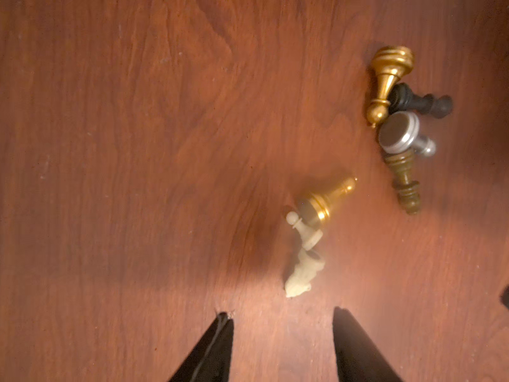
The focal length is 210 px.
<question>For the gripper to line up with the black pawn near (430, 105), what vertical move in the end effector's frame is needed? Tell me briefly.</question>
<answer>Approximately 3 in up.</answer>
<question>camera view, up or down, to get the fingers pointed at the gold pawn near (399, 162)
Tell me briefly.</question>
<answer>Up, as the camera sees it.</answer>
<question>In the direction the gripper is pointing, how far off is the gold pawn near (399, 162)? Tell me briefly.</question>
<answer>3 in.</answer>
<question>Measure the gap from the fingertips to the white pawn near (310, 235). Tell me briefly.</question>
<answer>Around 2 in to the white pawn near (310, 235).</answer>
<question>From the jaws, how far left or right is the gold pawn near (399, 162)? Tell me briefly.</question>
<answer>3 in to the right.</answer>
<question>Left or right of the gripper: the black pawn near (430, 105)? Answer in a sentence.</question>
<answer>For the black pawn near (430, 105), it's right.</answer>
